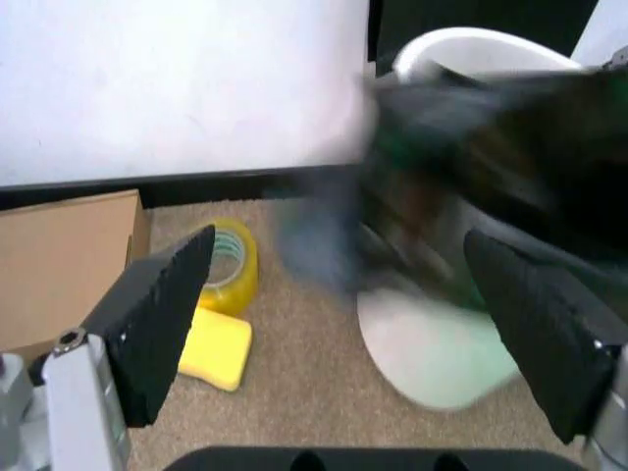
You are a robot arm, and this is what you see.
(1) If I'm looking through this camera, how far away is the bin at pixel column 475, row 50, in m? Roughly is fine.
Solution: 0.38 meters
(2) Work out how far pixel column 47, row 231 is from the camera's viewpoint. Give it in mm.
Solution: 458 millimeters
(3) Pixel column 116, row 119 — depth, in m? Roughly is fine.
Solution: 0.48 meters
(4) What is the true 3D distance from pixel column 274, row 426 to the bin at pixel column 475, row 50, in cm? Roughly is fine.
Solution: 42 centimeters
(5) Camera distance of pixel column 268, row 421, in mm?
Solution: 401 millimeters
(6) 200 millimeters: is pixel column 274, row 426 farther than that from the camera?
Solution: Yes
